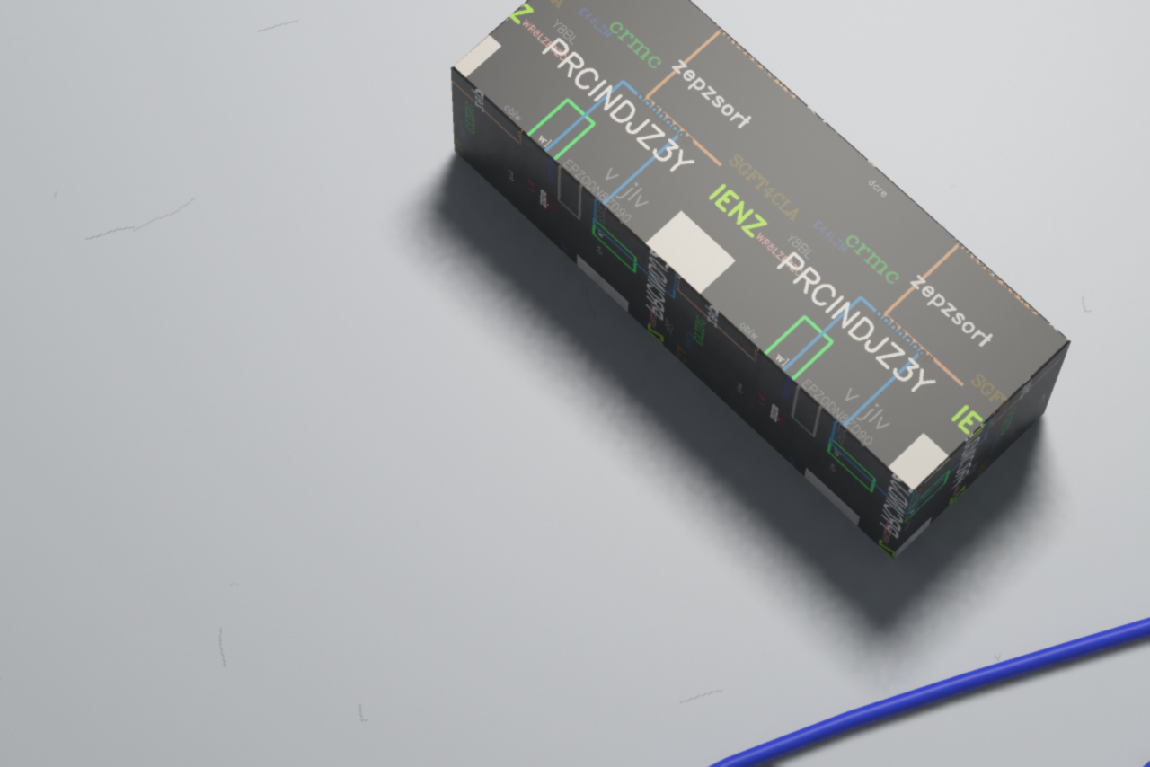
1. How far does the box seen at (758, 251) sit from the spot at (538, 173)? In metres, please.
0.081
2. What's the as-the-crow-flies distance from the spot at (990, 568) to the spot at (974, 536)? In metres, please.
0.012
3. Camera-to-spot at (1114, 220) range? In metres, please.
1.229
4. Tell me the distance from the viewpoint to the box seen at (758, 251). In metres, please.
1.153
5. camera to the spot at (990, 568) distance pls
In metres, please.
1.184
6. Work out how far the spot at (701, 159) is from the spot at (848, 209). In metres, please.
0.050
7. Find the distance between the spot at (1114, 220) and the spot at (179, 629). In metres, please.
0.341
